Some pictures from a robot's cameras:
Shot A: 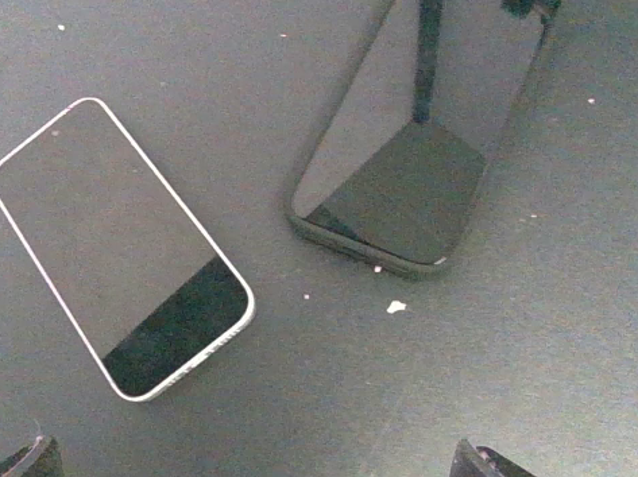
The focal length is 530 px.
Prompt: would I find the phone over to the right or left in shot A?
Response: left

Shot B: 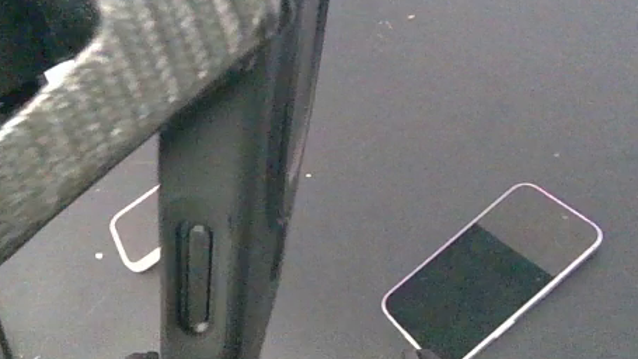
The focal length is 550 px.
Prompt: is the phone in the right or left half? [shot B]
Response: right

